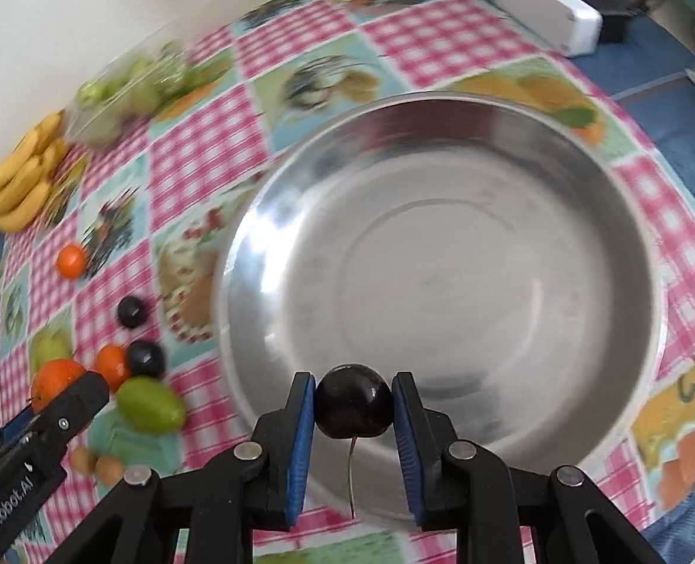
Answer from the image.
Let me check the distance from pixel (605, 202) to pixel (471, 326). I need it in mm. Number only.
Answer: 101
Depth of pixel (605, 202) from the viewer (mm)? Number only.
Answer: 153
Which is further off, pixel (471, 326) or pixel (104, 49)?
Answer: pixel (104, 49)
